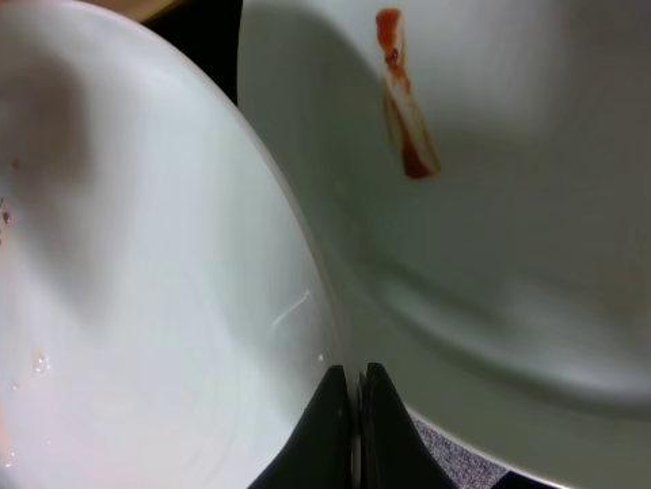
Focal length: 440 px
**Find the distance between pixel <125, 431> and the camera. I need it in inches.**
approx. 5.2 inches

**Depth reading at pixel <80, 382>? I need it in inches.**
approx. 5.4 inches

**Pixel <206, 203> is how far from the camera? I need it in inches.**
approx. 4.5 inches

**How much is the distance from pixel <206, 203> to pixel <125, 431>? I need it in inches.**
approx. 2.9 inches

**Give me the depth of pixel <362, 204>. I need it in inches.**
approx. 5.0 inches

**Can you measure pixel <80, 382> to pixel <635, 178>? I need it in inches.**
approx. 6.6 inches

